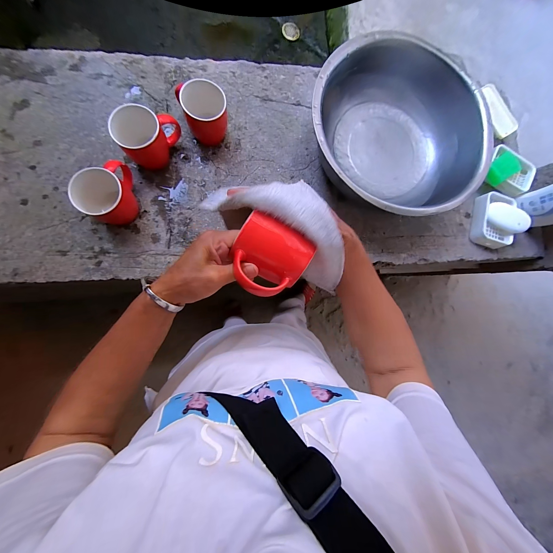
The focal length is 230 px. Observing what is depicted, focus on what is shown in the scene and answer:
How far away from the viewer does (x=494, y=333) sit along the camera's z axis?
1.262 meters

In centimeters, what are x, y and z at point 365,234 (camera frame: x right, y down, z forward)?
(19.7, -9.4, 51.8)

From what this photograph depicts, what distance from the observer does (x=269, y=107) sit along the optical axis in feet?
1.710

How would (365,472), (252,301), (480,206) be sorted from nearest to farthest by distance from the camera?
(365,472) < (480,206) < (252,301)

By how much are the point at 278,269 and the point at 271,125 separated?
41.6 centimetres

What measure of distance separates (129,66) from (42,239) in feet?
1.314

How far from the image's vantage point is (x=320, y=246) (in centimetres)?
25.8

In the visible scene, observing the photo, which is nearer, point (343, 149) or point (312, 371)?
point (312, 371)

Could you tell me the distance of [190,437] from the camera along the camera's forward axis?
166 millimetres

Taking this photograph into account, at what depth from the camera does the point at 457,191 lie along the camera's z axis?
1.516ft

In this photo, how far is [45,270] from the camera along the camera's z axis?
17.24 inches

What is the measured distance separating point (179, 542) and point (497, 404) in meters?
1.757

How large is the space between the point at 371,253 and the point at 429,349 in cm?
103.7

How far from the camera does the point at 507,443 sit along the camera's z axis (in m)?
1.215

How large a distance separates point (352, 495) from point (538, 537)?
155.9 cm

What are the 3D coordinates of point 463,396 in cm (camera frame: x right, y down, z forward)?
(98.8, 63.3, 123.1)

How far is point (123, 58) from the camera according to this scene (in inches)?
19.35

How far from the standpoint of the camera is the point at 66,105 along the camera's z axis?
1.538 ft

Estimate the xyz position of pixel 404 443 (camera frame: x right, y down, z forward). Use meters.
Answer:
(0.107, 0.140, 0.195)

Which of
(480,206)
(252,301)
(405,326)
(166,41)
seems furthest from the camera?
(166,41)

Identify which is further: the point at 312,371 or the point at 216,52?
the point at 216,52

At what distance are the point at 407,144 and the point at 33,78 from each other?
0.799m

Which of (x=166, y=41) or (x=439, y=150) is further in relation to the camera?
(x=166, y=41)
